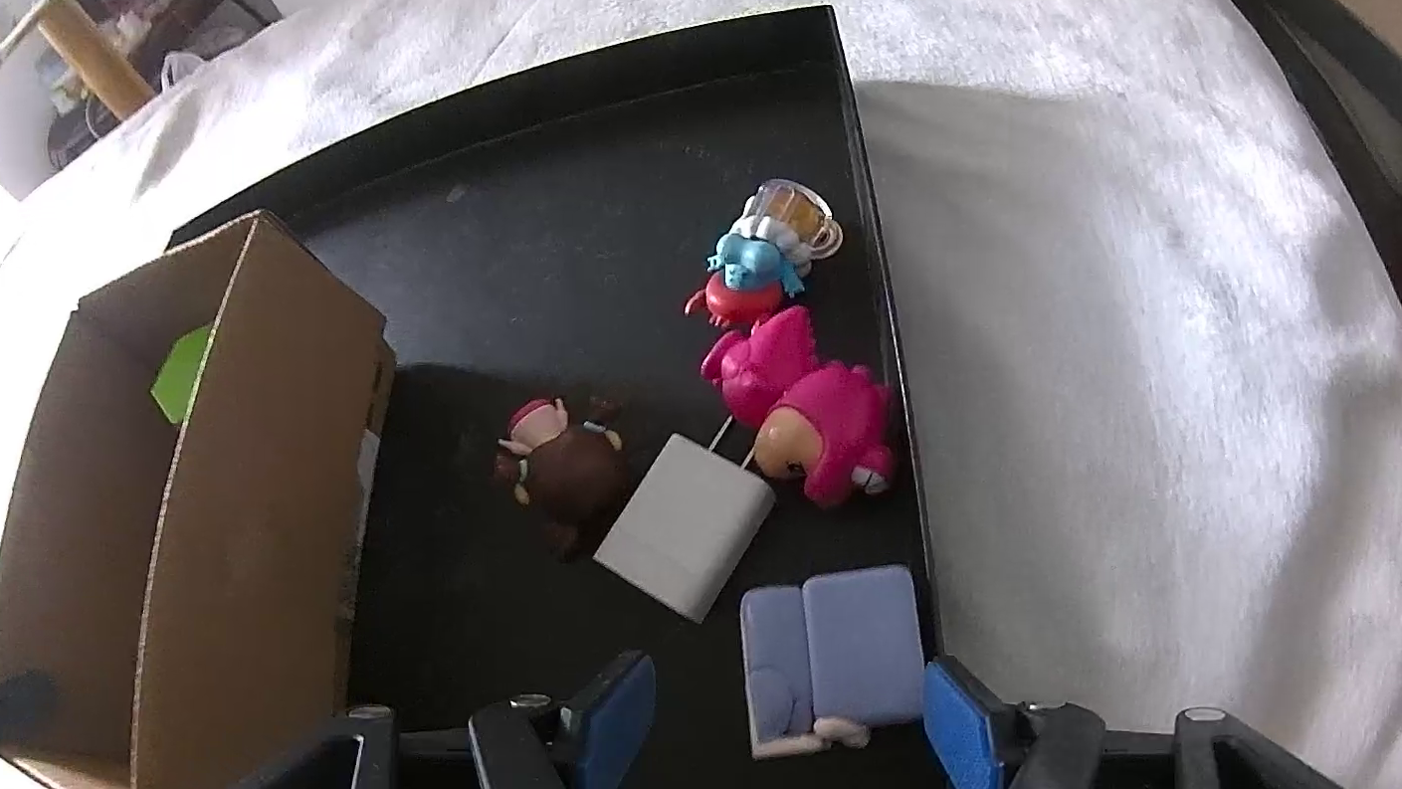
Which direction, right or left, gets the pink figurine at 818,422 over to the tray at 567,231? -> left
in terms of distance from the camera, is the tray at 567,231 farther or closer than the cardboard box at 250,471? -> farther
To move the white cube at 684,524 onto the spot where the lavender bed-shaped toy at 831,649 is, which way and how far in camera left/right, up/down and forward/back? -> right by 4.1 cm; down by 2.9 cm; back by 4.1 cm
